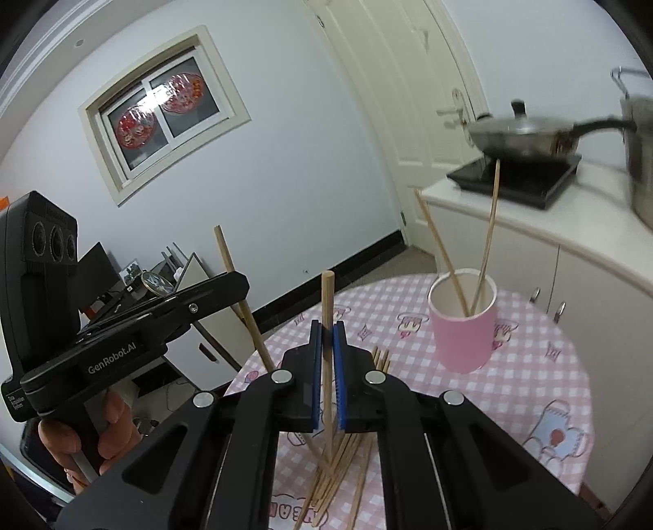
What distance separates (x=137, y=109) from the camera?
1.092m

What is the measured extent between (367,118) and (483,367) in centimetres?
161.6

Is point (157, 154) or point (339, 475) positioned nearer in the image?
point (339, 475)

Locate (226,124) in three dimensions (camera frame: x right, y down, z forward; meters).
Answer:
(-0.607, -0.869, 1.290)

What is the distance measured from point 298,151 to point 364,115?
1.654ft

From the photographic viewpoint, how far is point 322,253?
179.7cm

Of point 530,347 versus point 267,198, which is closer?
point 530,347

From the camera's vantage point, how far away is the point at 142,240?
1.349 metres

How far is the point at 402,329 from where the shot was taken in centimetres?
38.2

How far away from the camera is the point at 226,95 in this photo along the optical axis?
47.85 inches

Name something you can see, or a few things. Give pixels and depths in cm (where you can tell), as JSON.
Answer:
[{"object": "pink checked cloth", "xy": [543, 391]}, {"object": "pink paper cup", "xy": [463, 322], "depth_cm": 22.1}]

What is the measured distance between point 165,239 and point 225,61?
48.35 inches

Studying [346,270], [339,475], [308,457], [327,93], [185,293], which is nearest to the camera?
[185,293]

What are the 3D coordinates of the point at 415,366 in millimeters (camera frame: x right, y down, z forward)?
(125, 139, 314)

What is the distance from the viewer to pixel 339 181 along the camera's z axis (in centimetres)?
163.5

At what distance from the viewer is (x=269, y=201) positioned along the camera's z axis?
1.547 meters

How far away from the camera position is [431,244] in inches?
63.65

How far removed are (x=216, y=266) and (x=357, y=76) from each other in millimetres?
1531
